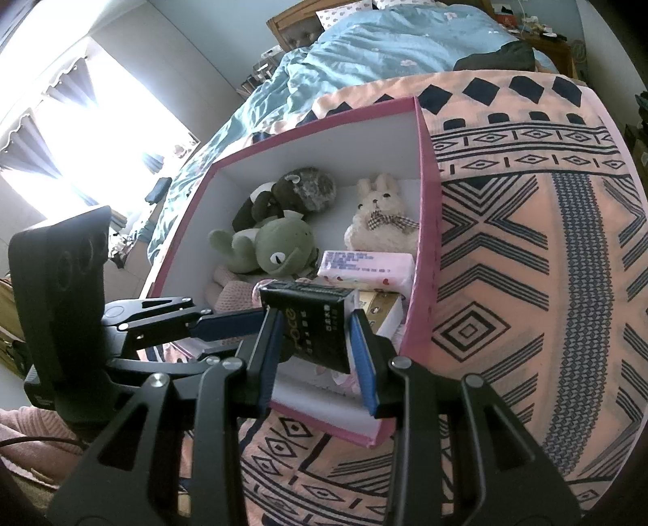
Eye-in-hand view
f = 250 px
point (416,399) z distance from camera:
58 mm
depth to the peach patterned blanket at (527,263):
156 mm
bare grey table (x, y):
not visible
